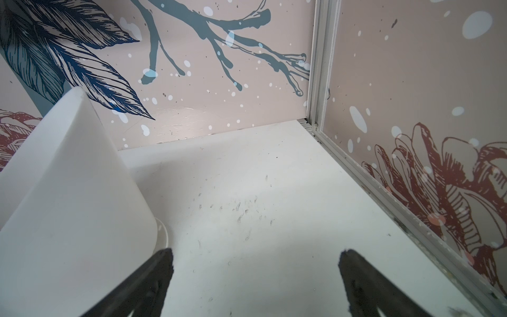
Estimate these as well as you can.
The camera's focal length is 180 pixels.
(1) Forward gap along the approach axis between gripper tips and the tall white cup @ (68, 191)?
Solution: About 39 mm
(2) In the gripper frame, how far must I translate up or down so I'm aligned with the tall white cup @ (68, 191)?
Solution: Up by 11 mm
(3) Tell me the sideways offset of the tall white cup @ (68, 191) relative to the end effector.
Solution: Left by 132 mm
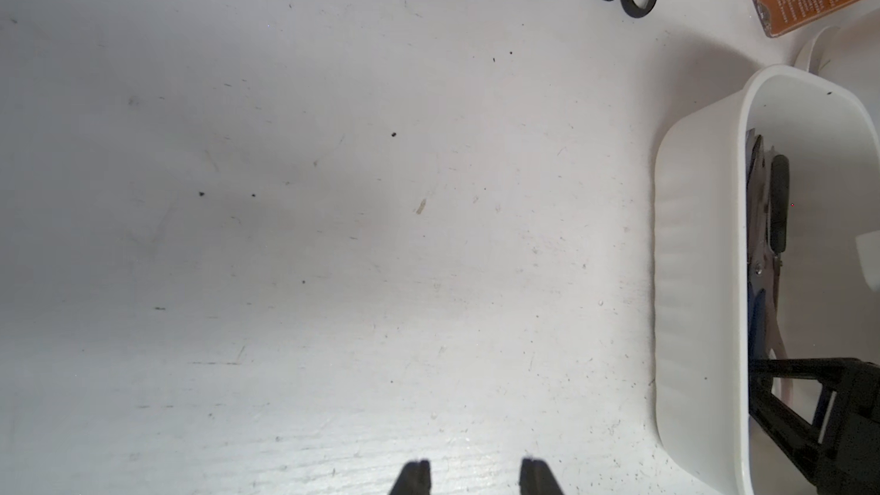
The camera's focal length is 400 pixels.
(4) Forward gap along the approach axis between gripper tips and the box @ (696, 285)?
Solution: About 132 mm
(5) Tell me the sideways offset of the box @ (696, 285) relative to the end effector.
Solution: Right by 125 mm
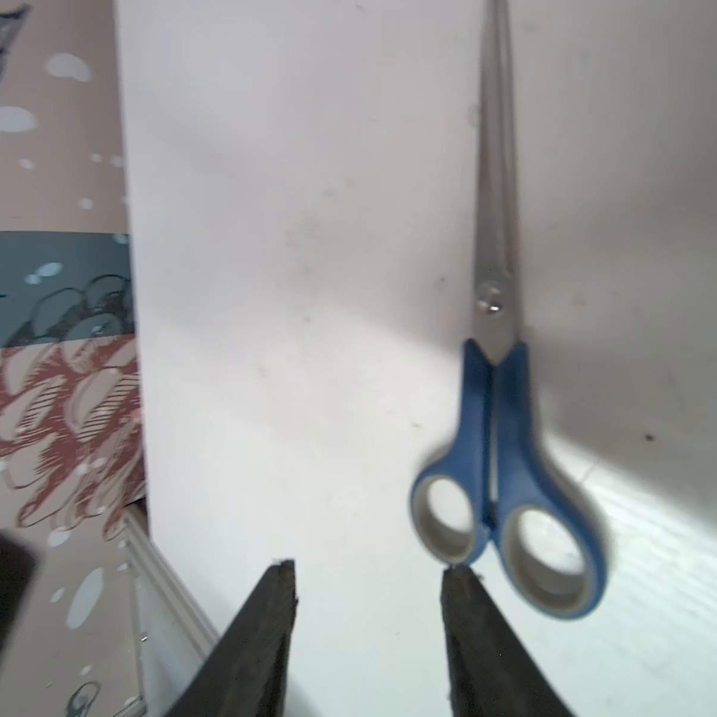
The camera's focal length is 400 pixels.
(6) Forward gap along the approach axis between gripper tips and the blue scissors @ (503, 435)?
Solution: About 33 mm
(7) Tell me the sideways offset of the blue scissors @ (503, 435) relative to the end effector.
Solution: Right by 41 mm
